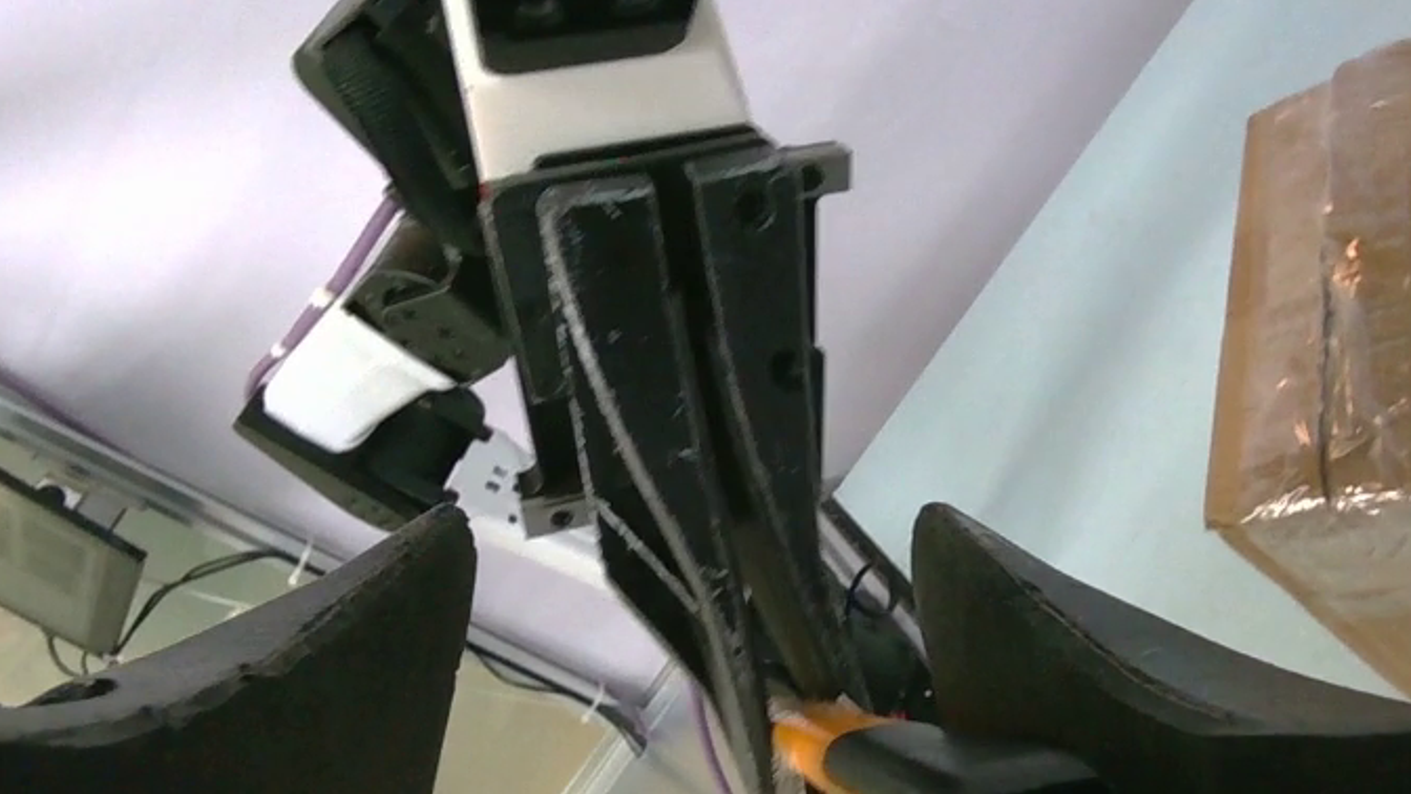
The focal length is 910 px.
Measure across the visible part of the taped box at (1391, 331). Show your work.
Actual size ≈ 23.1 cm
Edges: (1391, 47), (1391, 679)
Apparent size = 679 - 47 = 632 px
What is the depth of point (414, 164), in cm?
25.6
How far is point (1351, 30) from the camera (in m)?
0.60
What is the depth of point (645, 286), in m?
0.17
